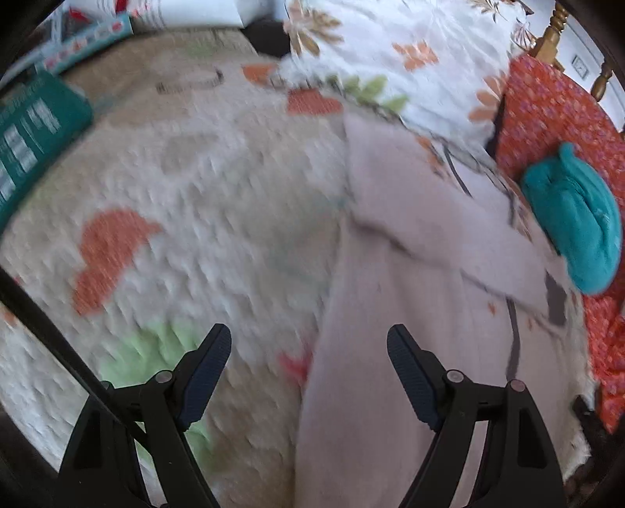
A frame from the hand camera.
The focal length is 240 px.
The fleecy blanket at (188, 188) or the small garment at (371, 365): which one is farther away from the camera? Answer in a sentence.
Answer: Between the fleecy blanket at (188, 188) and the small garment at (371, 365), the object deeper in the scene is the fleecy blanket.
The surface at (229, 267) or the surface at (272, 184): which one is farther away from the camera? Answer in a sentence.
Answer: Between the surface at (229, 267) and the surface at (272, 184), the object deeper in the scene is the surface at (272, 184).
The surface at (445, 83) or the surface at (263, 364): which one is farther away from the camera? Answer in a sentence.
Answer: Between the surface at (445, 83) and the surface at (263, 364), the object deeper in the scene is the surface at (445, 83).
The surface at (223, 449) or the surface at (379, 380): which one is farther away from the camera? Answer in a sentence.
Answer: Between the surface at (223, 449) and the surface at (379, 380), the object deeper in the scene is the surface at (379, 380).
